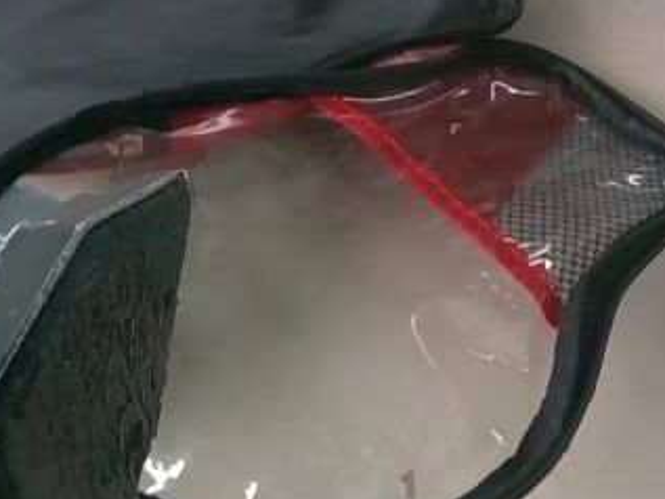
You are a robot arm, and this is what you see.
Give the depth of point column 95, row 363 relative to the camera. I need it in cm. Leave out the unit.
7.6

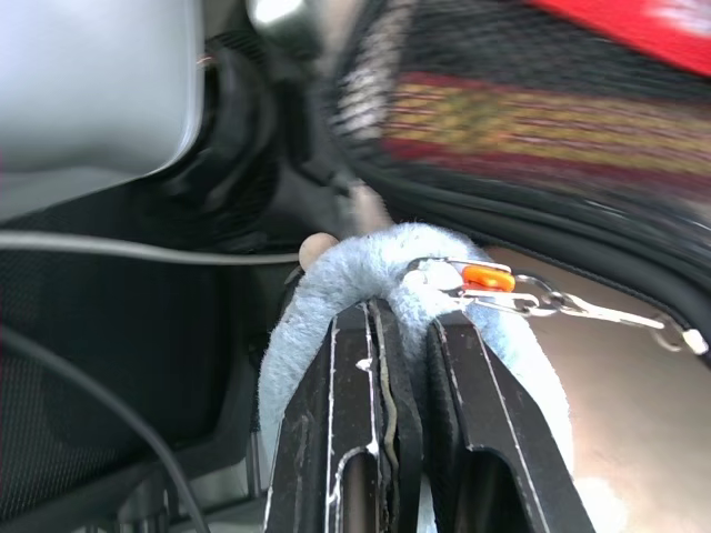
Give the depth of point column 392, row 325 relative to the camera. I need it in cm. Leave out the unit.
8.1

